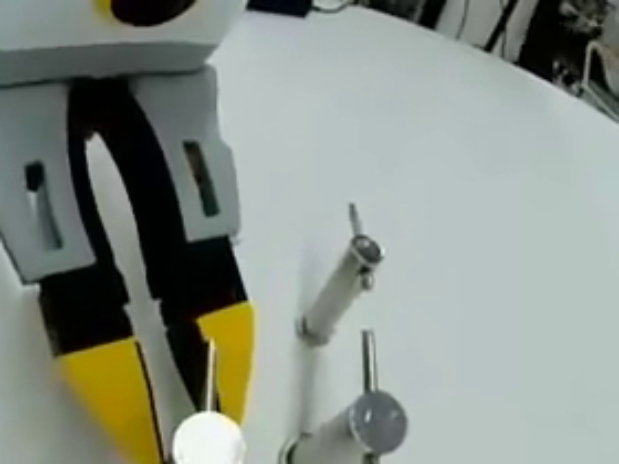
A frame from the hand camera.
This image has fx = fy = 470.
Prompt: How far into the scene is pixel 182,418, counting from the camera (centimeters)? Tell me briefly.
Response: 16.9 cm, roughly.

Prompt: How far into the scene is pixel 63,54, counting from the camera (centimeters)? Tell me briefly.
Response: 10.7 cm, roughly.

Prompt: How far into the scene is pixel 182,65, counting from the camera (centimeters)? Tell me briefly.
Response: 14.3 cm, roughly.

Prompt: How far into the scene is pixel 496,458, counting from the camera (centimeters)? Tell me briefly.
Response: 20.2 cm, roughly.

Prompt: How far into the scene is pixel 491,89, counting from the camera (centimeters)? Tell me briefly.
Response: 47.1 cm, roughly.

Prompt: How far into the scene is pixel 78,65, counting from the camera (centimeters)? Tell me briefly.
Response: 11.6 cm, roughly.

